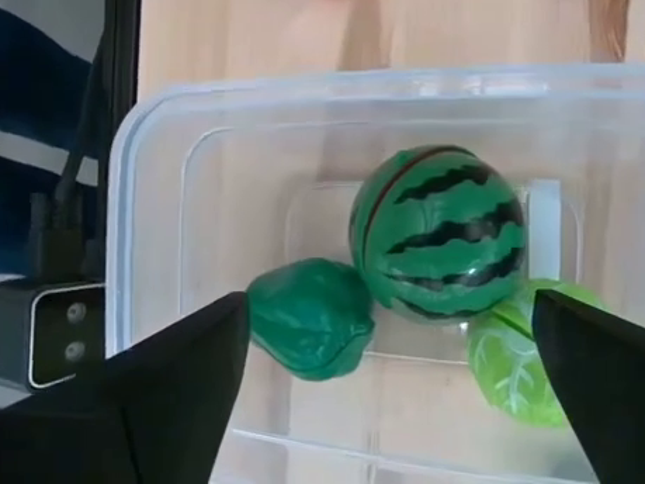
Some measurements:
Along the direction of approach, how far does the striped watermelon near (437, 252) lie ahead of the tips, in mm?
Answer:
29
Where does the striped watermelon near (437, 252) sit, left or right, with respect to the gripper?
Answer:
right
